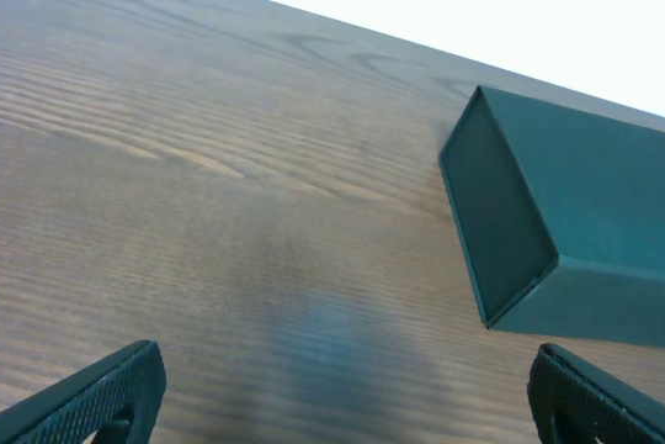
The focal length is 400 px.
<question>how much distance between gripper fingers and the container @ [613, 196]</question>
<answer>10.3 inches</answer>
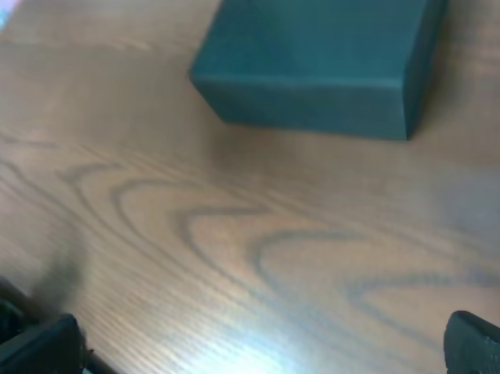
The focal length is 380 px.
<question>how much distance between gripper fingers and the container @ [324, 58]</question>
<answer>10.2 inches</answer>
